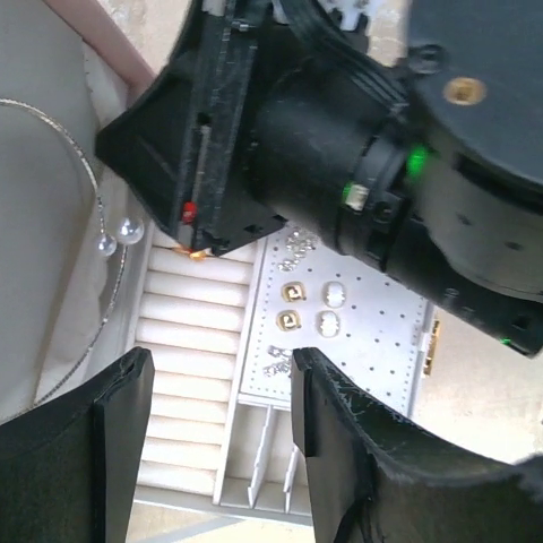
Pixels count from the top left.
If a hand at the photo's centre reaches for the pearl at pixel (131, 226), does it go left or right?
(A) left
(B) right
A
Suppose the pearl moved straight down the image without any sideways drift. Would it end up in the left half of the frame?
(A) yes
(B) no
A
